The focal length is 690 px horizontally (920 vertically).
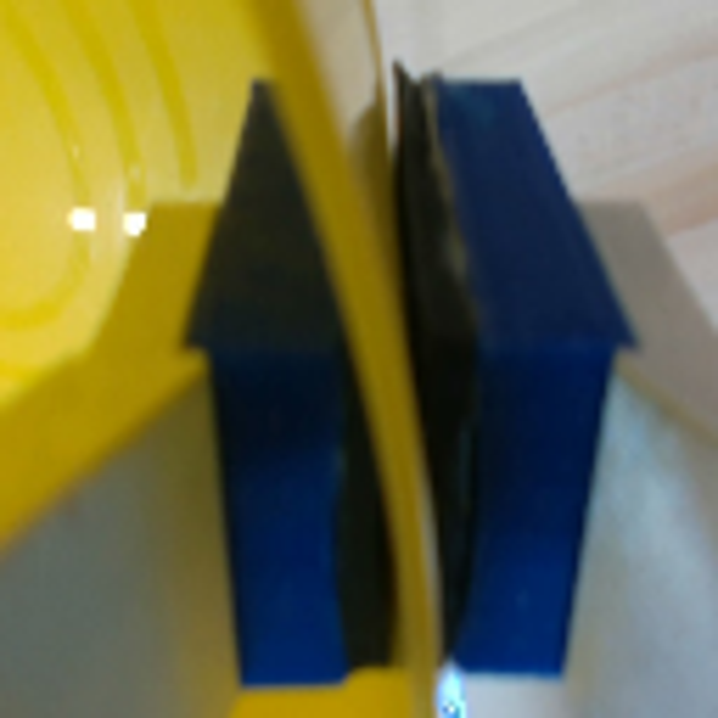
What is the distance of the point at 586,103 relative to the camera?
325mm

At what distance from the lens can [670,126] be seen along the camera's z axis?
0.334m

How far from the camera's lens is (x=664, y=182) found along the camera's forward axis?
347 millimetres

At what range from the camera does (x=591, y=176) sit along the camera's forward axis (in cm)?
34.3

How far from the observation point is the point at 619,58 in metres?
0.316

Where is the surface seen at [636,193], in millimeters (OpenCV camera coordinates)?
(138, -61, 349)

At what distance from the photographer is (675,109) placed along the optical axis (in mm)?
330

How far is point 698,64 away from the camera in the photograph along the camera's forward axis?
12.60 inches

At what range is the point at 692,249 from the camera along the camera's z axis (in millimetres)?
367

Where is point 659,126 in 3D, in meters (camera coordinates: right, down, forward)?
(0.142, -0.082, 0.333)

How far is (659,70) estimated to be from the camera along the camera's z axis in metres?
0.320

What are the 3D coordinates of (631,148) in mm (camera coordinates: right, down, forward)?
(131, -75, 337)
